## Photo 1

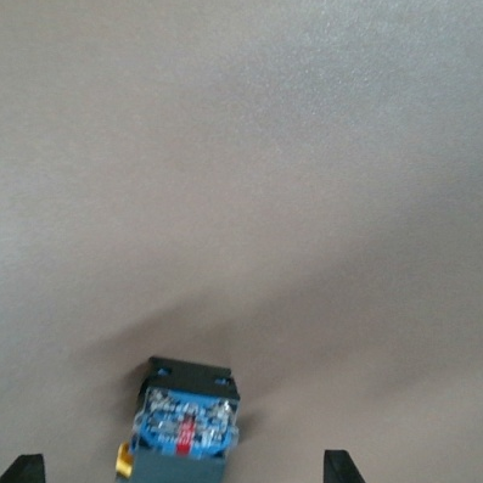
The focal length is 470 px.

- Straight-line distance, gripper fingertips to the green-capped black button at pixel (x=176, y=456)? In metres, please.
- 0.004 metres
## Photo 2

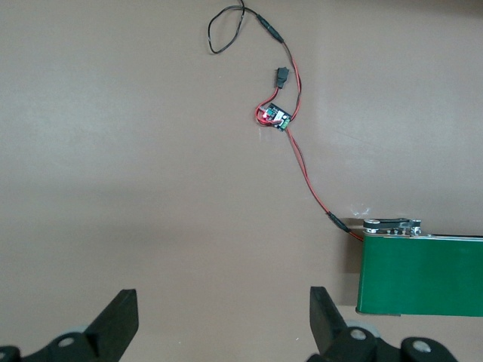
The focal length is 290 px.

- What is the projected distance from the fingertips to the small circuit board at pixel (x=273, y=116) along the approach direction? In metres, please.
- 0.415 metres
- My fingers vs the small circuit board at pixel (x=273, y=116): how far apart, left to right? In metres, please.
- Right: 0.067 metres
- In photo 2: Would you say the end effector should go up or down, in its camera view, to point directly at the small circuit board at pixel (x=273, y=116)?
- Up
